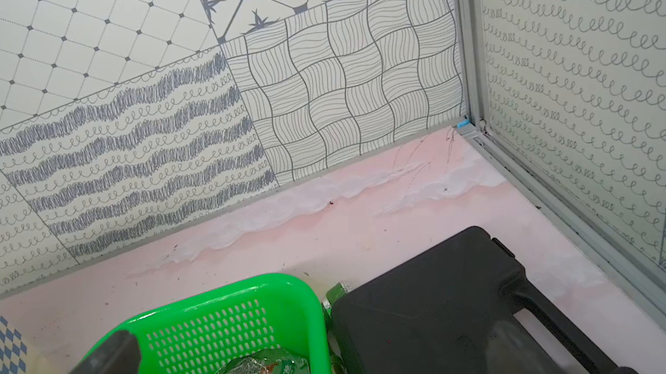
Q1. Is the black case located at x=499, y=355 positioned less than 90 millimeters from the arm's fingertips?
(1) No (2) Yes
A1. 2

